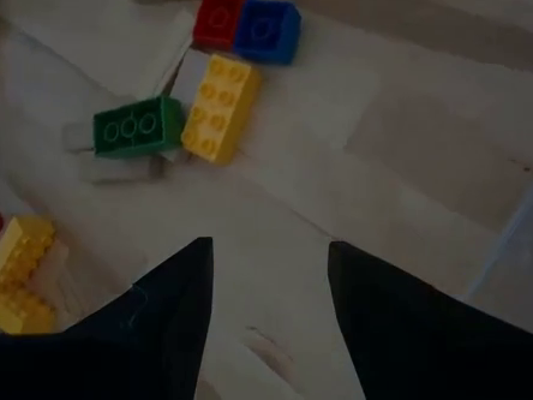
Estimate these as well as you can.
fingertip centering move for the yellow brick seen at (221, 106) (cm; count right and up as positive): [-2.1, 1.6]
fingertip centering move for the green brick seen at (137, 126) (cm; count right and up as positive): [-7.8, 0.1]
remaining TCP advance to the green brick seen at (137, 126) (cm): 16.2
